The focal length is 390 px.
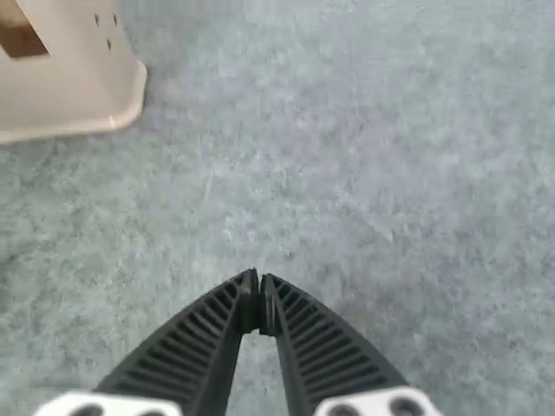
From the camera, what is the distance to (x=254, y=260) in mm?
205

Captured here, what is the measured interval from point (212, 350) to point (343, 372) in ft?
0.101

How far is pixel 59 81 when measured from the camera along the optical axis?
23.3cm

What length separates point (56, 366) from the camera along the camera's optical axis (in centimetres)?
18.5

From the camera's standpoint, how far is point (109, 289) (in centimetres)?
20.3

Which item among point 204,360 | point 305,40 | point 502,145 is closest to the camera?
point 204,360

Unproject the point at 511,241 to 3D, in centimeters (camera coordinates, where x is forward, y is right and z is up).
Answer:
(20.1, 11.5, -1.6)

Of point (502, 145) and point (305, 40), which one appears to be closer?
point (502, 145)

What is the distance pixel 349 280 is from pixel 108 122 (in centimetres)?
18.7

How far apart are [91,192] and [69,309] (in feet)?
0.233

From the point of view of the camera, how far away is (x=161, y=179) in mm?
236

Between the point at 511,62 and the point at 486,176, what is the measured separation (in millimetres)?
98

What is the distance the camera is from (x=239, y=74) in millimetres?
280

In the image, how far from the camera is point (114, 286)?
0.667ft

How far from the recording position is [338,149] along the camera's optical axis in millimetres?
239

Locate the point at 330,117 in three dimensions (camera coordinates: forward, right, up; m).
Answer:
(0.252, 0.029, 0.059)

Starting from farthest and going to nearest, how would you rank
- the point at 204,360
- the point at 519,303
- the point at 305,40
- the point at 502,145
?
the point at 305,40 → the point at 502,145 → the point at 519,303 → the point at 204,360

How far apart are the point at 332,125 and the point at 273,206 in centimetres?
7.0

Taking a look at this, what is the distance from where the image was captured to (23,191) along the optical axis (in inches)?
9.38

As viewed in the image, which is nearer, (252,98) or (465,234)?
(465,234)

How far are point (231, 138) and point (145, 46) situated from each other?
0.122m

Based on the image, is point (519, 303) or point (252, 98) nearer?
point (519, 303)

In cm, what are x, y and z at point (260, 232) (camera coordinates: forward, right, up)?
(21.3, -1.4, -1.3)
